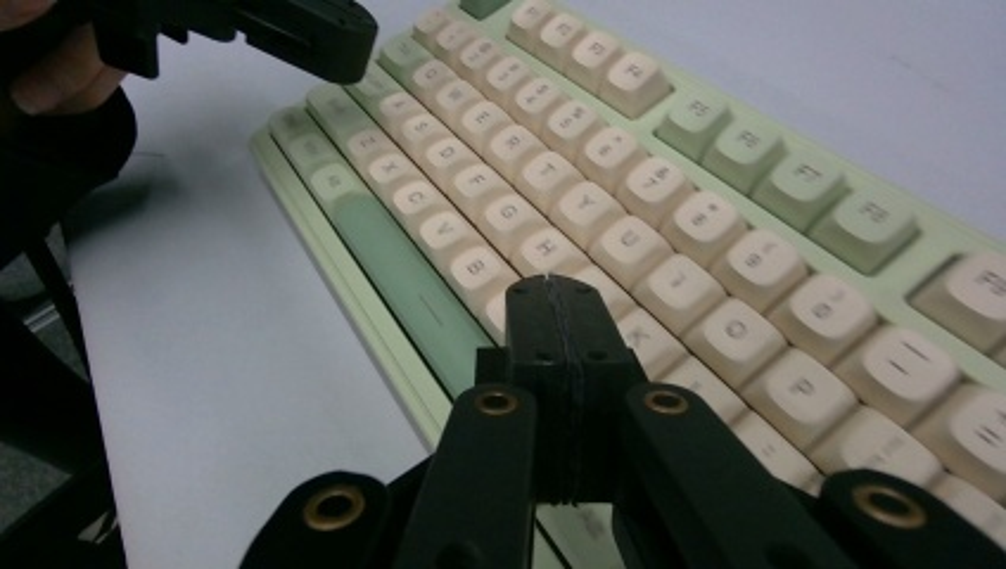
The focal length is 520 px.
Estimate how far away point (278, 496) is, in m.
0.157
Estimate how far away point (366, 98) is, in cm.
20.9
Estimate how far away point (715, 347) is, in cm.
12.6
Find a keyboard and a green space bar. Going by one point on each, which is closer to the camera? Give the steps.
Keyboard: at (525, 152), depth ~ 17.3 cm
Green space bar: at (437, 323), depth ~ 14.7 cm
Comparison: 14.7 < 17.3
Closer: green space bar
